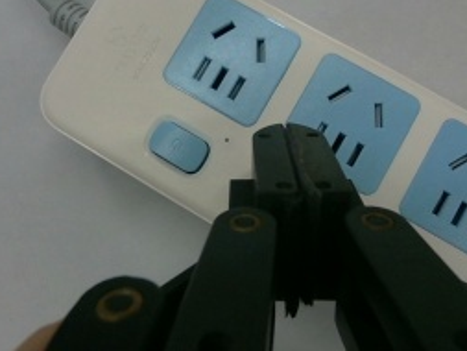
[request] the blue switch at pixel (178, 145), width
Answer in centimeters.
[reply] 1.1 cm
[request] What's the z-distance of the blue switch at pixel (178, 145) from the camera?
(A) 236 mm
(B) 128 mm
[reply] (B) 128 mm
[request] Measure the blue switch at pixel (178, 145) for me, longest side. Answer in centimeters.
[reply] 1.9 cm
